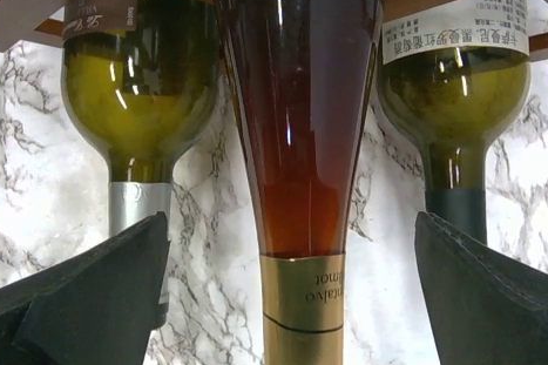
gripper needs to avoid the wine bottle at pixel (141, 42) — move left or right?

Right

What displacement of the white label at pixel (487, 19), in camera-frame left/right, up/down and forward/back, would make it coincide with the wine bottle at pixel (141, 42)? [cm]

Left: 14.9 centimeters, down: 1.0 centimeters and forward: 0.2 centimeters

